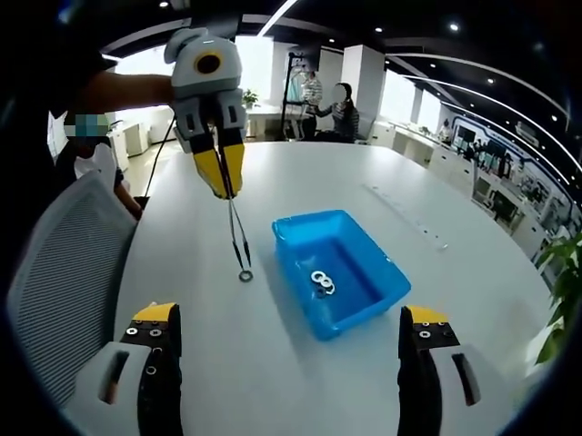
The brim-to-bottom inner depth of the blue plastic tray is 0.051 metres.
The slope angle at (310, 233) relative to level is 81 deg.
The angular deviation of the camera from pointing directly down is 54 deg.
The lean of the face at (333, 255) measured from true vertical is 88 deg.
